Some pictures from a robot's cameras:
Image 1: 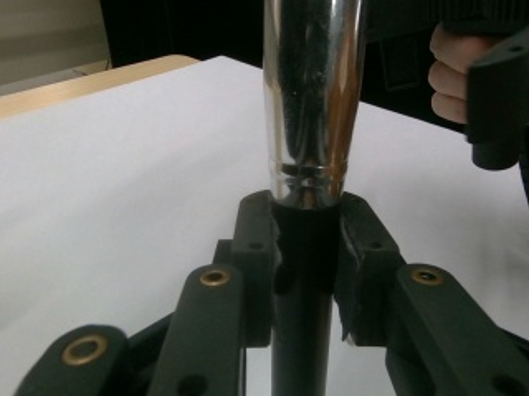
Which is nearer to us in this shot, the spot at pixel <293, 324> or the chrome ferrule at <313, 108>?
The chrome ferrule at <313, 108>
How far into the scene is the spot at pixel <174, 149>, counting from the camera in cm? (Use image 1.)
36.0 cm
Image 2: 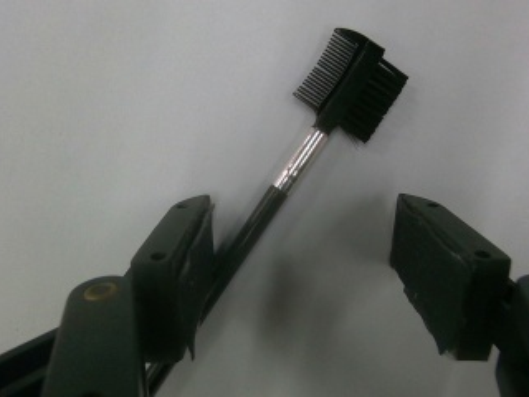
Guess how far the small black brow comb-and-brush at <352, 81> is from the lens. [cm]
10.1 cm
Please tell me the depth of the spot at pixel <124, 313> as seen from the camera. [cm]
5.8 cm
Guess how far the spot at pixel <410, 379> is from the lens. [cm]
10.6 cm
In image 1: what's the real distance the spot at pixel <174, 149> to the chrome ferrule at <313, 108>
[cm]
31.2 cm
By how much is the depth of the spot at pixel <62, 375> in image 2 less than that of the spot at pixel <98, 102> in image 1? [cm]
37.4 cm
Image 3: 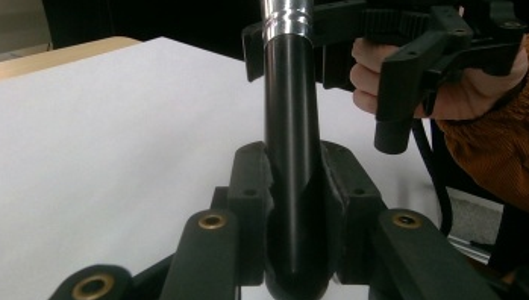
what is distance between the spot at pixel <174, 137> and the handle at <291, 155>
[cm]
27.4 cm
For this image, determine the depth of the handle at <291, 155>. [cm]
9.0 cm
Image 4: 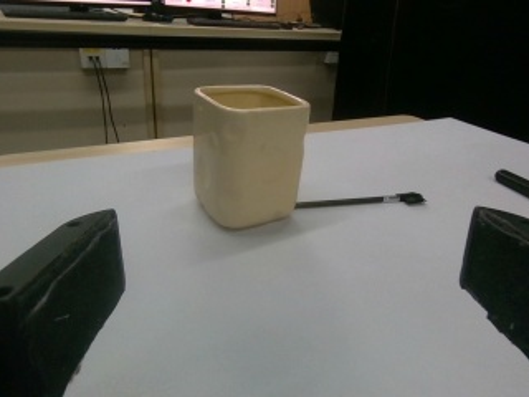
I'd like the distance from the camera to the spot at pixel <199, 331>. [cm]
21.9 cm
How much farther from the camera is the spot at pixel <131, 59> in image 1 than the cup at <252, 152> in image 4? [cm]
106.8 cm
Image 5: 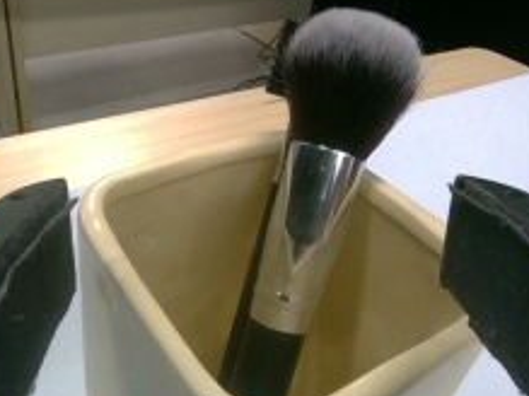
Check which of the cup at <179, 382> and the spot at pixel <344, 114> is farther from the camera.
The spot at pixel <344, 114>
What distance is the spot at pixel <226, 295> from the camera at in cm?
18.3 cm
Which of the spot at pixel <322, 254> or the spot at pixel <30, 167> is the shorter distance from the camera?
The spot at pixel <322, 254>
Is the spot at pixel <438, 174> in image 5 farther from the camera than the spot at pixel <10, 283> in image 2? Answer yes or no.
Yes
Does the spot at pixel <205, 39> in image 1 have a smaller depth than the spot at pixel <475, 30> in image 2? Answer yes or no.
No
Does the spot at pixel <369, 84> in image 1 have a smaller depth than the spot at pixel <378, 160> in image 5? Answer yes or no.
No
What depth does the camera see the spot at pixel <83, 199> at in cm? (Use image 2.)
10.7 cm
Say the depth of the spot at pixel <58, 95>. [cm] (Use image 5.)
155.5 cm
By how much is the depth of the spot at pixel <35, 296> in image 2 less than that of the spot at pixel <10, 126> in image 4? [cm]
112.7 cm
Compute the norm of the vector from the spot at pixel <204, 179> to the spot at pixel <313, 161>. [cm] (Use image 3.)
21.7 cm
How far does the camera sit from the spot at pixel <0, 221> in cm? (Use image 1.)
25.2 cm
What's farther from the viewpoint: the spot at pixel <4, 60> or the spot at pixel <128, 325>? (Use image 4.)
The spot at pixel <4, 60>
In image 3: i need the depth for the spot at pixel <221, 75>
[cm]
51.9 cm
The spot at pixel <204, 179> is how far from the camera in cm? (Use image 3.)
29.6 cm
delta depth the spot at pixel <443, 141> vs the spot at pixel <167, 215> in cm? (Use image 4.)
26.4 cm
